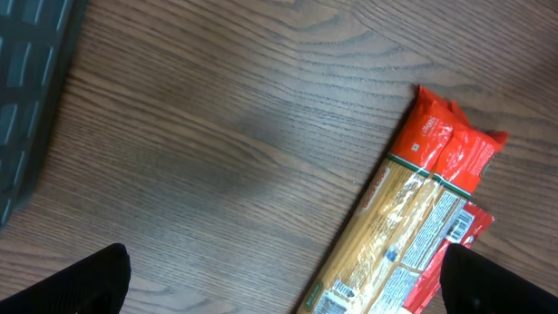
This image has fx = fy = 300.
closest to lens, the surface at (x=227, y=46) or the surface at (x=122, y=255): surface at (x=122, y=255)
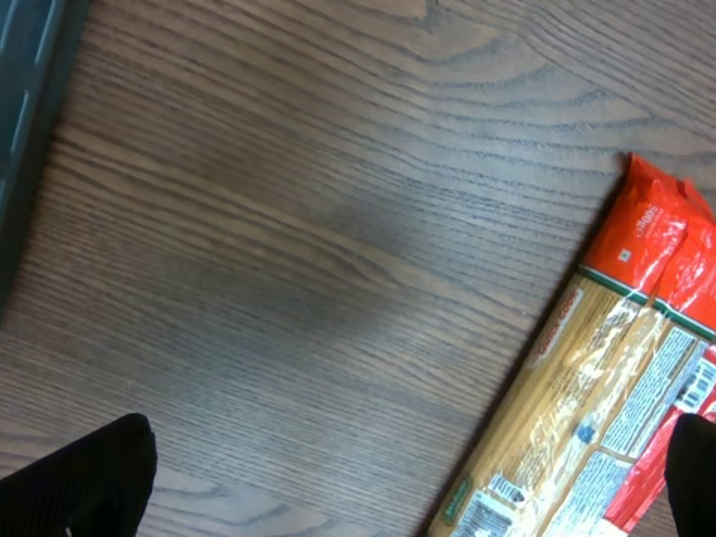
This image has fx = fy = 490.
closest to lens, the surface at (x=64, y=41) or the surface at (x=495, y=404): surface at (x=64, y=41)
